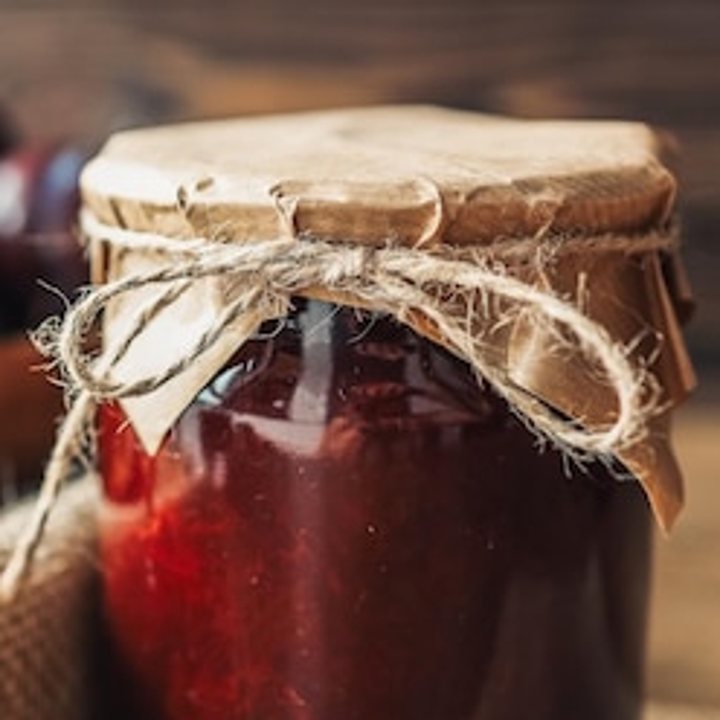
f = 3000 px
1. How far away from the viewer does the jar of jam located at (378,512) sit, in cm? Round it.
That's 45 centimeters.
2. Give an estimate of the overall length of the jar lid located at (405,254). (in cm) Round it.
I'd say 9 centimeters.
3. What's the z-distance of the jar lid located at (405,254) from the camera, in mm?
Maybe 431 millimeters.
